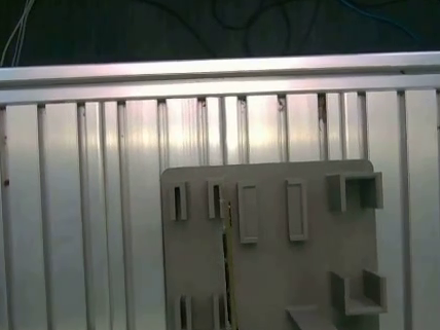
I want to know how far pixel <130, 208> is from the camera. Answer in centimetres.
40.2 cm.
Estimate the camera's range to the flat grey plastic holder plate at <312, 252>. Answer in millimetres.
394 mm.
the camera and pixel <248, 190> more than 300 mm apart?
Yes.
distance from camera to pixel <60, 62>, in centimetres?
127.7 cm.
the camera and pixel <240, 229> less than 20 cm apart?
No.
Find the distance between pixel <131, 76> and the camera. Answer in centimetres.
40.6 cm.
